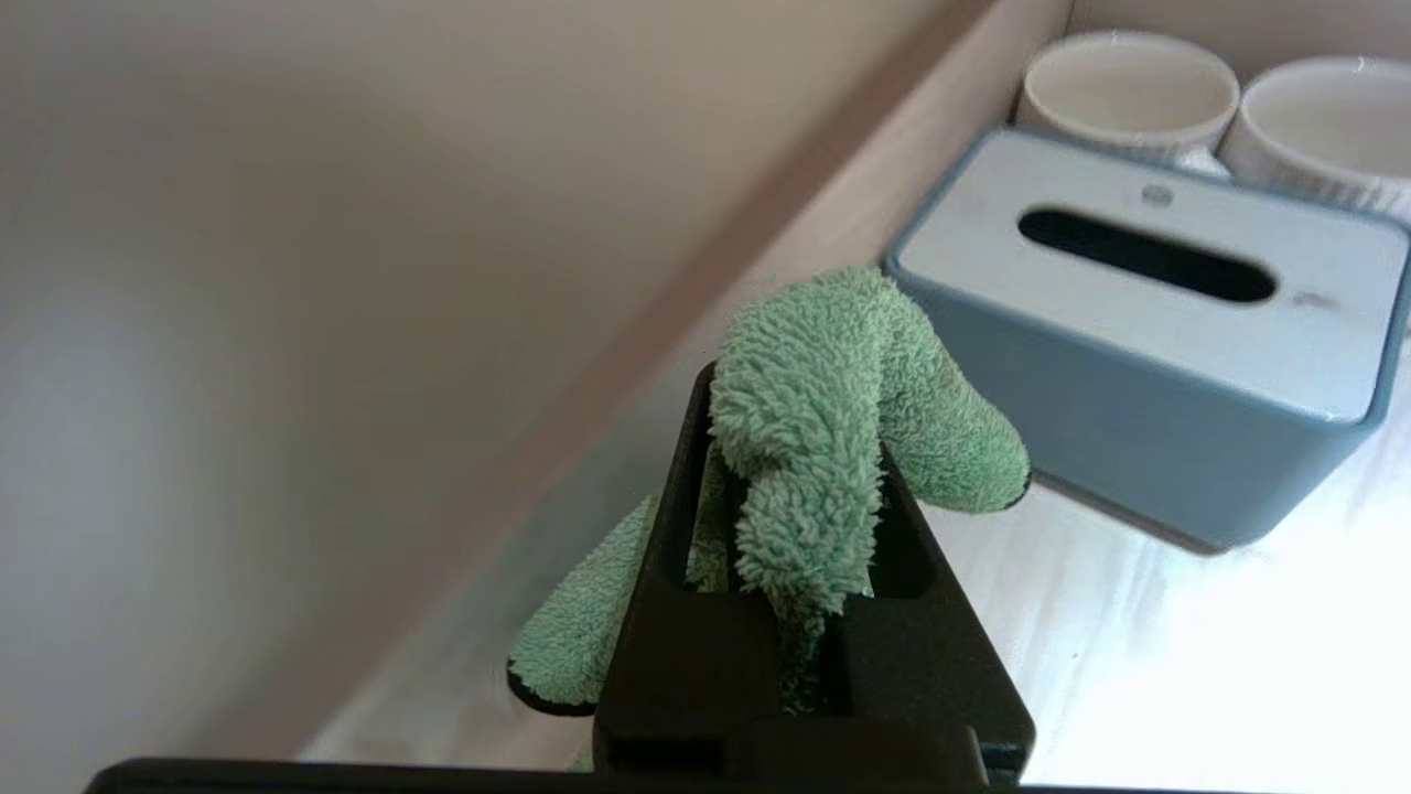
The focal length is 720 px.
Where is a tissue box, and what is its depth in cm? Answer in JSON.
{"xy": [1146, 319], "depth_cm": 24.7}
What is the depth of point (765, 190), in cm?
21.8
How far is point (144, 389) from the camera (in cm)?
9.6
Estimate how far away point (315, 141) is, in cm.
10.2
